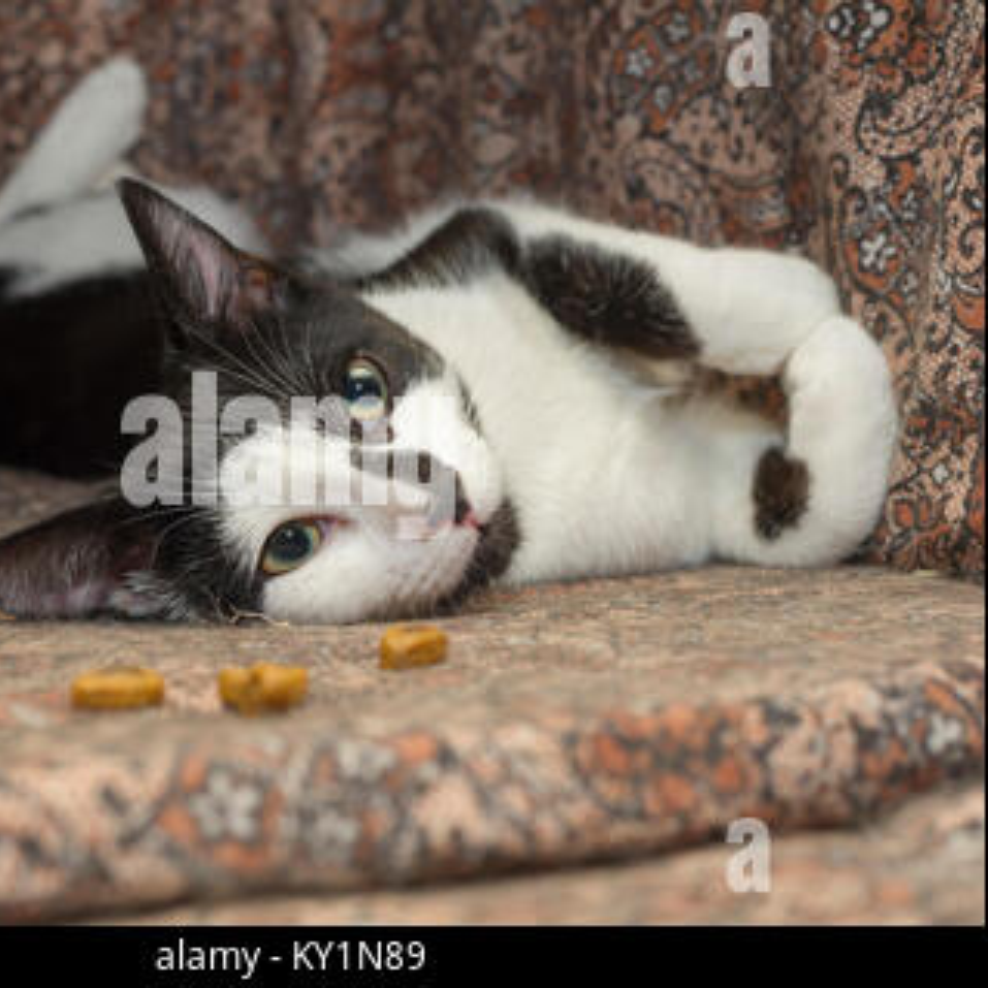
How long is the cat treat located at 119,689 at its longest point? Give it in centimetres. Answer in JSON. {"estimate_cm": 1.7}
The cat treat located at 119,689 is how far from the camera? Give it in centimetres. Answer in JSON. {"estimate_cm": 38.2}
